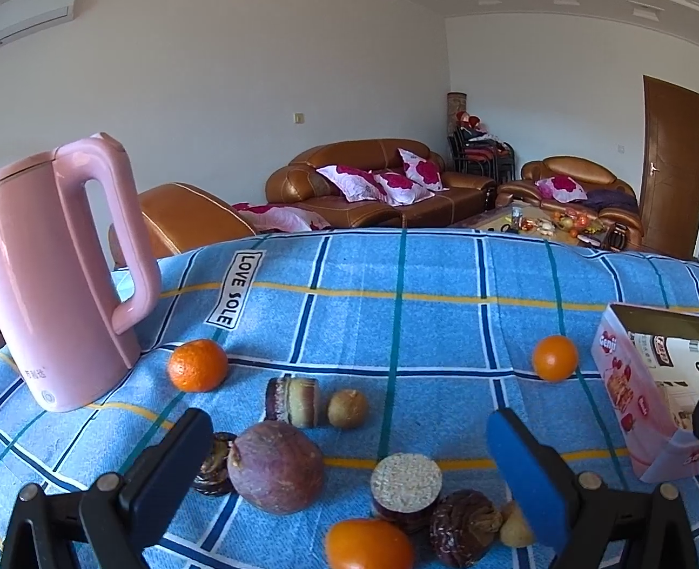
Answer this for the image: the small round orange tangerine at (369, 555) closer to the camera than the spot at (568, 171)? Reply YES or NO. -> YES.
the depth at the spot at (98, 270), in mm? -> Roughly 225 millimetres.
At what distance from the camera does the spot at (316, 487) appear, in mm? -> Around 132 millimetres.
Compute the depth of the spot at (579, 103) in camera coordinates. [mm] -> The camera is 2786 millimetres from the spot at (579, 103).
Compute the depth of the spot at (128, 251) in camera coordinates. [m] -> Depth: 0.218 metres.
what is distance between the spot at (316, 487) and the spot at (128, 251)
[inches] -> Around 8.6 inches.
